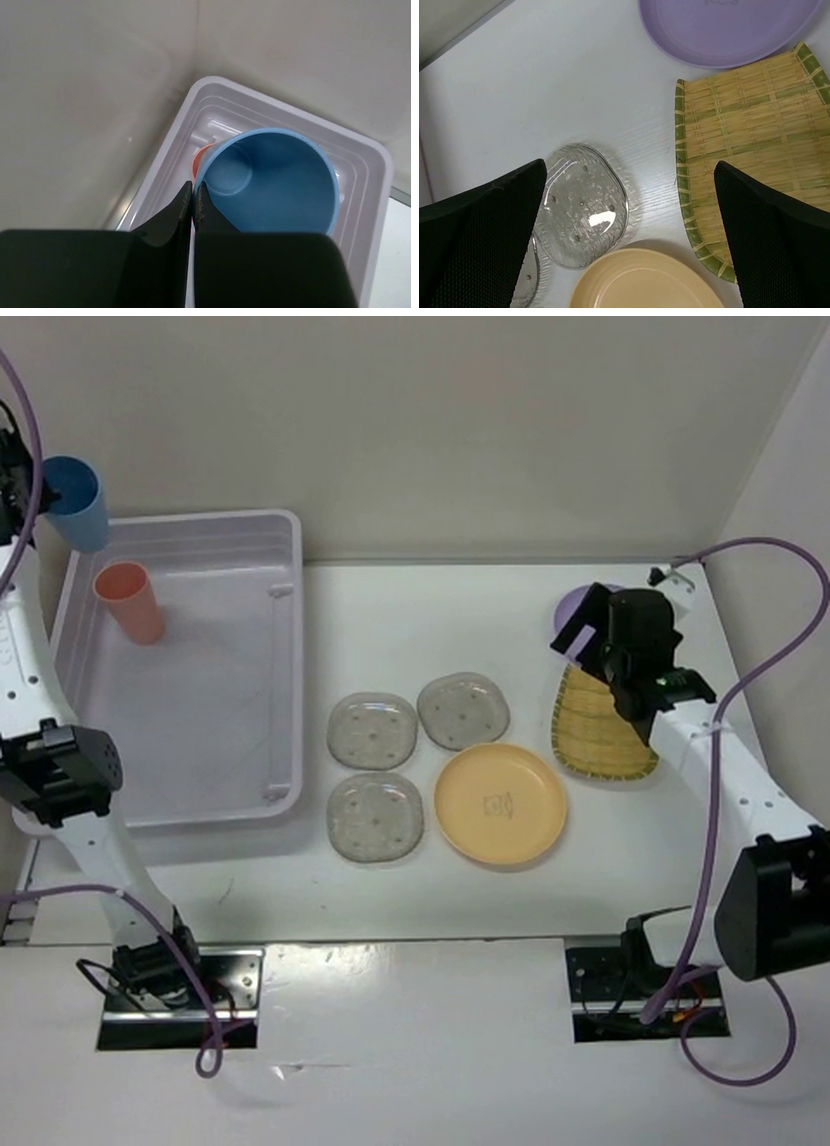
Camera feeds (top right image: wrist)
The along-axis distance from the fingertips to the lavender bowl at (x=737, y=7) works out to 9 in.
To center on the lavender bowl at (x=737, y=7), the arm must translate right.
